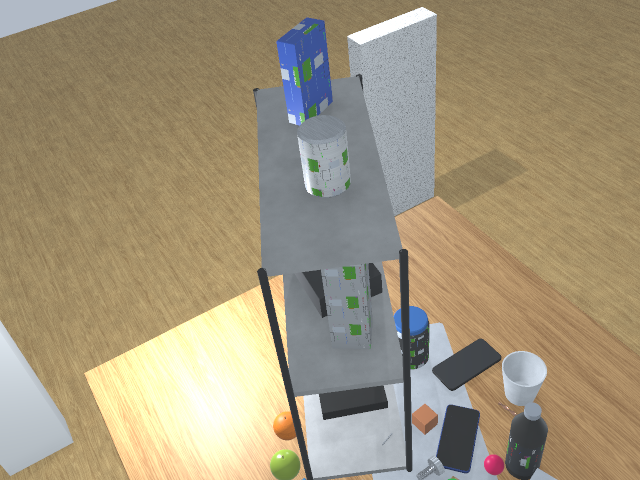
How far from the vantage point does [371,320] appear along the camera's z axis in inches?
48.76

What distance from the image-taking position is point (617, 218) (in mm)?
2828

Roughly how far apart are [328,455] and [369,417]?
0.405 ft

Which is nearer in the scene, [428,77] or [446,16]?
[428,77]

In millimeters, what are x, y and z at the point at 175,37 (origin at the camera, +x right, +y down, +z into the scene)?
(-958, -1342, 4498)

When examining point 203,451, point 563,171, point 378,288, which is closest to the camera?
point 378,288

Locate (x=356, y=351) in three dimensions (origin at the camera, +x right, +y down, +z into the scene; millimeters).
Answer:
(66, 201, 1222)

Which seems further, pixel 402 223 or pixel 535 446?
pixel 402 223

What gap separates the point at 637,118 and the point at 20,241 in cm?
299.7

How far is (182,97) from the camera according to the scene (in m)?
3.919

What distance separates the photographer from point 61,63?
4394 millimetres

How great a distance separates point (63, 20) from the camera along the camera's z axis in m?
4.888

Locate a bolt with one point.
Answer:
[432,468]

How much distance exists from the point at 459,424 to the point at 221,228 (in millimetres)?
1819

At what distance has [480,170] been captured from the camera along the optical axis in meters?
3.151

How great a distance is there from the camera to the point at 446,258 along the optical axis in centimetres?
181.0

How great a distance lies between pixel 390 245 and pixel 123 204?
2500mm

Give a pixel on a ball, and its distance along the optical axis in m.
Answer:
[494, 464], 1.334 m

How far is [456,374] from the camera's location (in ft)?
5.020
